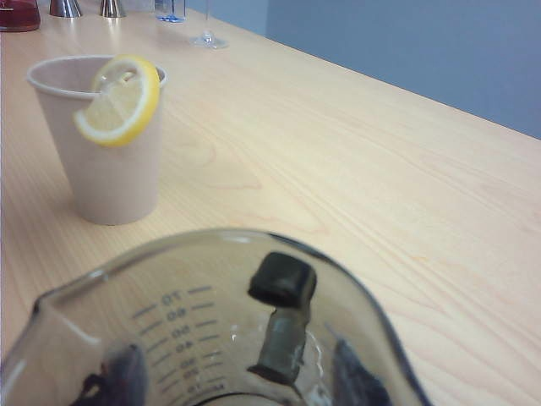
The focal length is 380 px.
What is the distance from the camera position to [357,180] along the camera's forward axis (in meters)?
0.34

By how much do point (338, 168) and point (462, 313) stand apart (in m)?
0.17

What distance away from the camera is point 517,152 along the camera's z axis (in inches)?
17.15

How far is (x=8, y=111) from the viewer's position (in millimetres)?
380

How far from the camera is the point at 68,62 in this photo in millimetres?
243

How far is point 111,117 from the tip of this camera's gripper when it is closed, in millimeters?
146

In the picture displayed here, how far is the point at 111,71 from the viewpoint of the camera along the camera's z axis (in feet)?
0.67

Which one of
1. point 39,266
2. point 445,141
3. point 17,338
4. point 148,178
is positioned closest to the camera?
point 17,338

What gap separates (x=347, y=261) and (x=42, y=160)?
0.25 m

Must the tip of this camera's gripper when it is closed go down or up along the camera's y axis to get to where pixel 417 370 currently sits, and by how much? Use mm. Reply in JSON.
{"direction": "down", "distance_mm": 47}

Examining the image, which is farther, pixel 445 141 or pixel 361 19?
pixel 361 19

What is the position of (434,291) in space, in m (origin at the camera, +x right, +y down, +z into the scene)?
(0.098, 0.055, 0.238)

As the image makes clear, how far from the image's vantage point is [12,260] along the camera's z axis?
0.724ft

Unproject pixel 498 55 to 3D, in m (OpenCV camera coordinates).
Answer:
(0.777, -0.510, 1.345)

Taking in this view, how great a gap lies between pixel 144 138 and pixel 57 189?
0.10 meters

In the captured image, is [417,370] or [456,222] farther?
[456,222]

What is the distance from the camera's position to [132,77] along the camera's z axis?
0.20 m

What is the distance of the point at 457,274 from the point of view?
0.835ft

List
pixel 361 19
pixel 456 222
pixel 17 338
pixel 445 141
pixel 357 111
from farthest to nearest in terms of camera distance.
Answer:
pixel 361 19
pixel 357 111
pixel 445 141
pixel 456 222
pixel 17 338

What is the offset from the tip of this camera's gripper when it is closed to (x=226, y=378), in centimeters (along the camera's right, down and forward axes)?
(-0.7, 2.0, 3.0)

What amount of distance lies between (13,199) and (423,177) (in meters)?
0.34

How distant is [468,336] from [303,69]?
50.6 centimetres

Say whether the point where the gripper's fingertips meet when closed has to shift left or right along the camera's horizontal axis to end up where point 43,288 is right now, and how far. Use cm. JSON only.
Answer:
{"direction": "left", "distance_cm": 11.5}

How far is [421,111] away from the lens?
1.704 feet

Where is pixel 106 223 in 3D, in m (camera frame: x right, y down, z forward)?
(-0.111, 0.014, 0.254)

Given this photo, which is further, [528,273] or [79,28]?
[79,28]

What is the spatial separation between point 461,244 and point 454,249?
12mm
